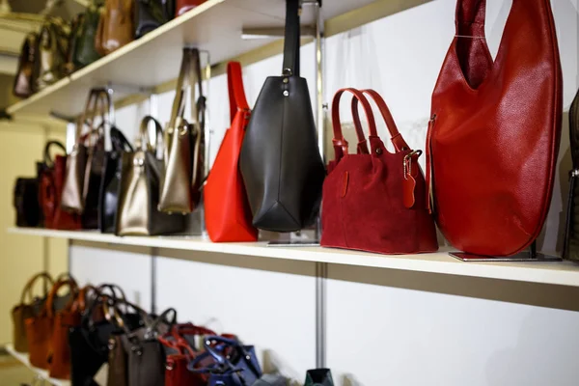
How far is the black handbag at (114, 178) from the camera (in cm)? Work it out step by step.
Endpoints: (119, 128), (103, 232)
Physical size ~ 37.7 cm
Apparent size = sqrt((119 - 103)**2 + (232 - 128)**2) = 105 px
Focal length ~ 520 px
Distance from the camera = focal length * physical size / apparent size = 520 * 37.7 / 105 = 186.7 cm
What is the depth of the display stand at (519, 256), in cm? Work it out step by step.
Endpoints: (453, 256), (559, 256)
Physical size ~ 18.0 cm
Apparent size = 559 - 453 = 106 px
Distance from the camera = focal length * physical size / apparent size = 520 * 18.0 / 106 = 88.3 cm
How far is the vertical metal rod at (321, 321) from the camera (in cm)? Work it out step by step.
Endpoints: (321, 262), (321, 367)
Physical size ~ 29.7 cm
Apparent size = 367 - 262 = 105 px
Distance from the camera = focal length * physical size / apparent size = 520 * 29.7 / 105 = 147.1 cm
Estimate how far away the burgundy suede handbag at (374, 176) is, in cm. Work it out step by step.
Endpoints: (374, 90), (375, 253)
Physical size ~ 31.9 cm
Apparent size = sqrt((375 - 374)**2 + (253 - 90)**2) = 163 px
Distance from the camera = focal length * physical size / apparent size = 520 * 31.9 / 163 = 101.8 cm
